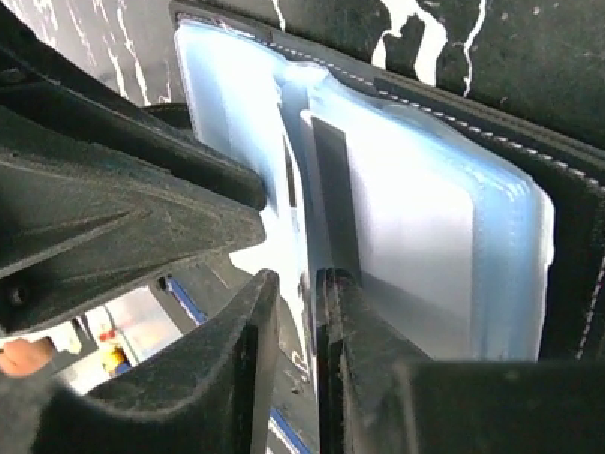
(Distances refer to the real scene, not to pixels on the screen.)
What's the as-the-crow-flies distance from pixel (575, 2) to pixel (506, 331)? Reply in plain English.
Answer: 5.7 centimeters
Depth of pixel (506, 331) from the viewer? Reply in plain English.
Answer: It's about 10.7 centimeters away.
Is it more than 20 centimeters from the camera to pixel (458, 149)?
Answer: No
Given pixel (575, 2) and pixel (382, 15), return the one farther from the camera. Reply in plain English.
Answer: Farther: pixel (382, 15)
depth from camera for pixel (354, 228)
Reply in plain English.
Answer: Estimated at 13.7 centimeters.
